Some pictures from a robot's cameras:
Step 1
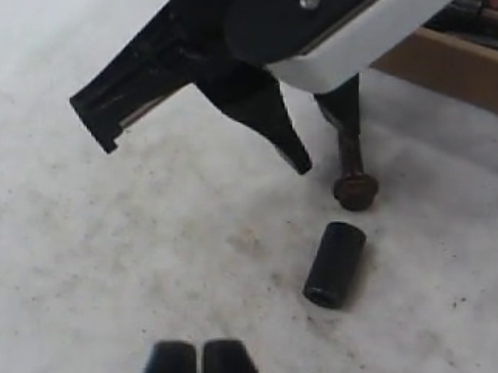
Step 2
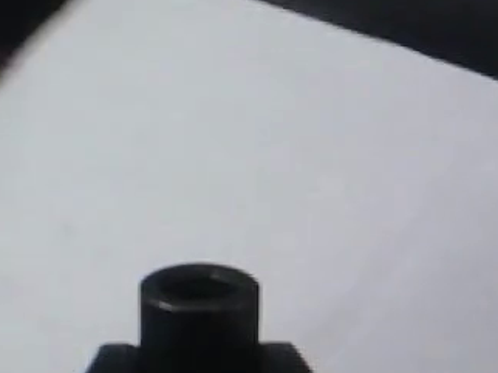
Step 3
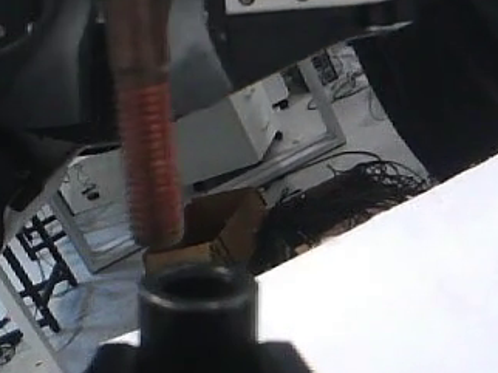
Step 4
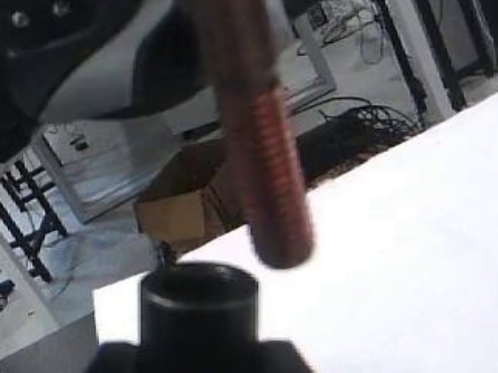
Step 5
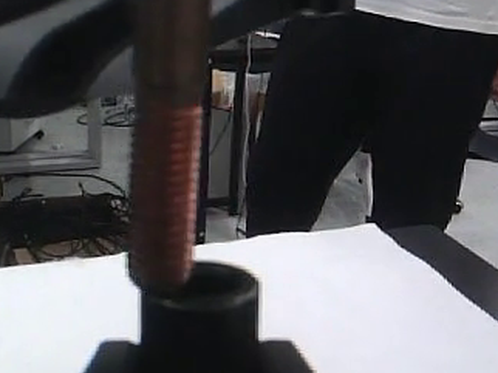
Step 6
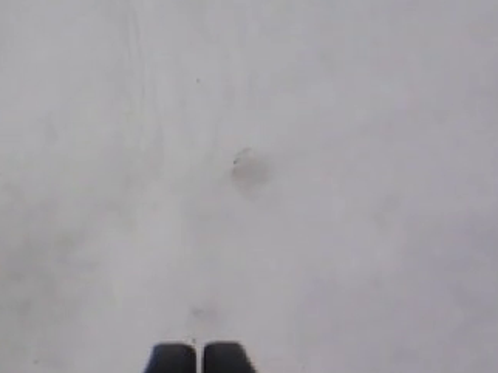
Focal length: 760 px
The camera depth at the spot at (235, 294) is 28 cm.
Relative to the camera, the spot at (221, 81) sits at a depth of 34 cm.
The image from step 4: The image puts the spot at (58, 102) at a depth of 14 cm.
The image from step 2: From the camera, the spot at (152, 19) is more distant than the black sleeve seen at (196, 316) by 49 cm.
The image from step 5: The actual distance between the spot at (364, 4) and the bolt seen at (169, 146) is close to 115 cm.
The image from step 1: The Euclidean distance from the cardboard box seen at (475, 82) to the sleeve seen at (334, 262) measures 11 cm.
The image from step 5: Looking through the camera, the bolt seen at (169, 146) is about 10 cm away.
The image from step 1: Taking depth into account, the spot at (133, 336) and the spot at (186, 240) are 5 cm apart.
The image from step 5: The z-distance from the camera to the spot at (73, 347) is 61 cm.
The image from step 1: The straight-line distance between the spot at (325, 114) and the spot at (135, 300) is 12 cm.
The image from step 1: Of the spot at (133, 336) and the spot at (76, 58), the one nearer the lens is the spot at (133, 336).
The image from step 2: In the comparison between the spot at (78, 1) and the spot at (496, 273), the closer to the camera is the spot at (496, 273).
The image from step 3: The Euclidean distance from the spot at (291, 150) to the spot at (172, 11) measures 296 cm.
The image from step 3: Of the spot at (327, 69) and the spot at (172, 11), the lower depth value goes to the spot at (172, 11).
